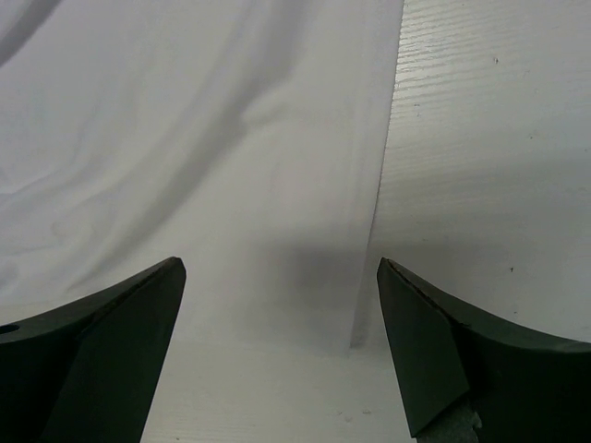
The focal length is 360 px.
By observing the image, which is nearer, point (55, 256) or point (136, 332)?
point (136, 332)

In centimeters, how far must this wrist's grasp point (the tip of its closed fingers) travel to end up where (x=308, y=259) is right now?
8.8

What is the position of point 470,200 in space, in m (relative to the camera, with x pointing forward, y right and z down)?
(0.203, 0.098, -0.015)

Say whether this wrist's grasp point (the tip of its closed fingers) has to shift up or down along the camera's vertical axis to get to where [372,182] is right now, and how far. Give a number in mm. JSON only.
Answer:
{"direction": "up", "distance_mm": 43}

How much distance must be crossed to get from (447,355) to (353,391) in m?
0.189

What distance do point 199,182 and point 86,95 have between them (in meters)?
0.100

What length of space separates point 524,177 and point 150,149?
0.753ft

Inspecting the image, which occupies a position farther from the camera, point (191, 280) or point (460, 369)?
point (191, 280)

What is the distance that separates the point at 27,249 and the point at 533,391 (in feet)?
1.146

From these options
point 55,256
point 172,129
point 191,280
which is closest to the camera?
point 172,129

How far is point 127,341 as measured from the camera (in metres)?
0.100

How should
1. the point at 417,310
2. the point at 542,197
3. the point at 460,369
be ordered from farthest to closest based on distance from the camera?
1. the point at 542,197
2. the point at 417,310
3. the point at 460,369

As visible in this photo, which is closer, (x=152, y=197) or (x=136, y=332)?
(x=136, y=332)

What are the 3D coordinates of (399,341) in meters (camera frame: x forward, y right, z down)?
(0.121, 0.035, 0.039)

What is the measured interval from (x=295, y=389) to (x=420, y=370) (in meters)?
0.184

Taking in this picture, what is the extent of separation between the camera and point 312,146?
217mm

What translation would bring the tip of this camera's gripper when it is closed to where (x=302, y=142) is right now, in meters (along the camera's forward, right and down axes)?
(0.069, 0.010, -0.067)

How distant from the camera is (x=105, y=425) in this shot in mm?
89

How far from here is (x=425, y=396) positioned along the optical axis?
0.098 m

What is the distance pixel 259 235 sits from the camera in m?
0.241

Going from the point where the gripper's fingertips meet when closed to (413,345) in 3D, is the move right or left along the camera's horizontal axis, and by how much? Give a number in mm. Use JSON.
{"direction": "right", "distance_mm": 41}

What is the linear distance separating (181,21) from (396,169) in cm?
15.7

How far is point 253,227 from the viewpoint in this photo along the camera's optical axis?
9.46 inches

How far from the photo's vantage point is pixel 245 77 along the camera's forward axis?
8.53 inches

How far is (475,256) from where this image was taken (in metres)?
0.210

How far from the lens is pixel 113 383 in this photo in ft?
0.304

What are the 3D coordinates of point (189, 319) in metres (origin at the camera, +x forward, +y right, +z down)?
(0.272, -0.080, 0.070)
